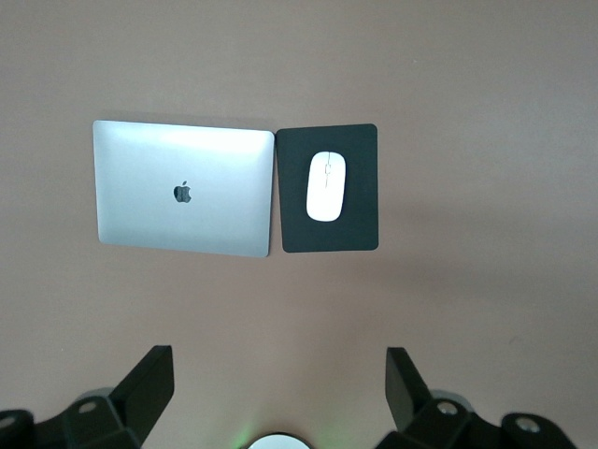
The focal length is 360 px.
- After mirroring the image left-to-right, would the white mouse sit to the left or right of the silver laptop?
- Left.
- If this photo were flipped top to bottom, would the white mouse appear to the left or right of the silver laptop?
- Right.
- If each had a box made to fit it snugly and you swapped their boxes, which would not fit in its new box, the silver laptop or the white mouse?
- The silver laptop.
